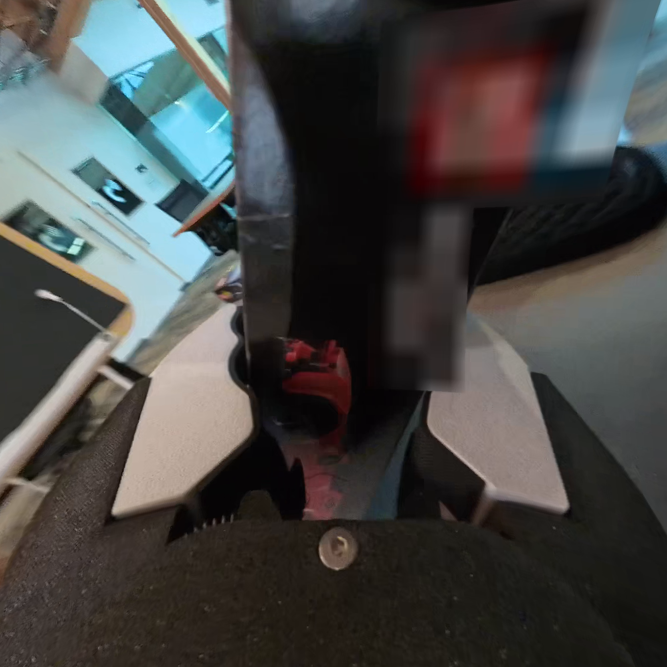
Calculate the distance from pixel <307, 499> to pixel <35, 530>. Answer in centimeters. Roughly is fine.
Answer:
Estimated: 7 cm.
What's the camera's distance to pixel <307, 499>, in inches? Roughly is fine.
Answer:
4 in or so.
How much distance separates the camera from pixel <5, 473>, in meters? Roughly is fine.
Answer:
About 0.34 m.
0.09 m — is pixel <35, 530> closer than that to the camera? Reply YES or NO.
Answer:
YES.
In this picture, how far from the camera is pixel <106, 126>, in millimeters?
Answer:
It's roughly 4682 mm from the lens.
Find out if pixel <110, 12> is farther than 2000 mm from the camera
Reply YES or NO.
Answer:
YES.
